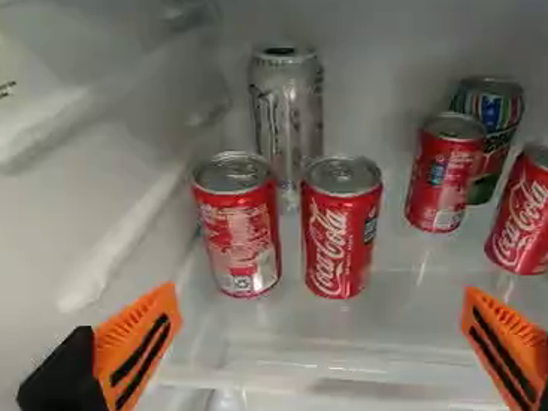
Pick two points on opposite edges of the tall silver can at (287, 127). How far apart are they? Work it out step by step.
True size: about 5.8 cm
Opposite edges: (254, 127), (321, 127)
Size in pixels = 321 - 254 = 67 px
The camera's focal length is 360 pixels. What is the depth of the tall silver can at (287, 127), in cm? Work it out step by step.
Depth = focal length * true size / size in pixels = 360 * 5.8 / 67 = 31.2 cm
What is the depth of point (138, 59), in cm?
22.7
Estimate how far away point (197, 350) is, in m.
0.259
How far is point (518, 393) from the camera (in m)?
0.131
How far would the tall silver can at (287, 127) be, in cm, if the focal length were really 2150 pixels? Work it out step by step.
Depth = focal length * true size / size in pixels = 2150 * 5.8 / 67 = 186.1 cm
